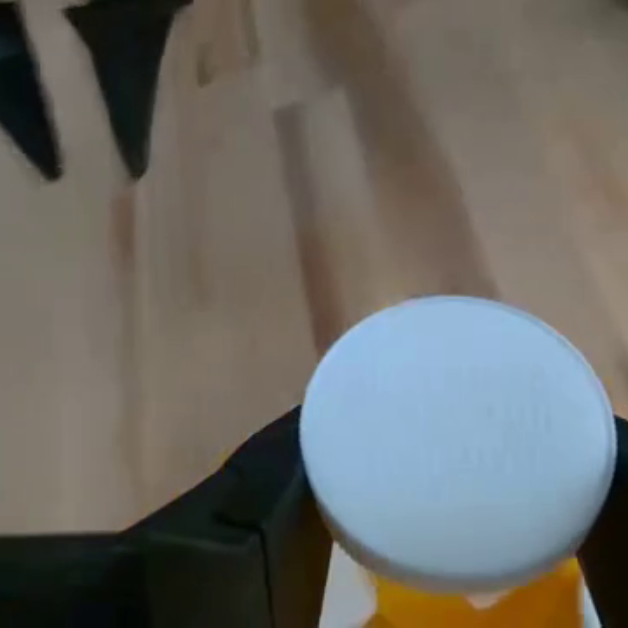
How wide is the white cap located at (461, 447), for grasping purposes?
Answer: 0.044 metres
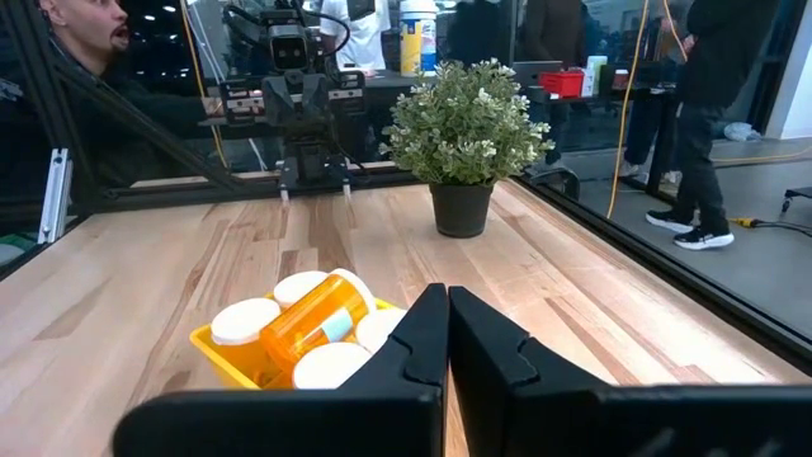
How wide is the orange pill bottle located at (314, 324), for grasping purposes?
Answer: 0.036 metres
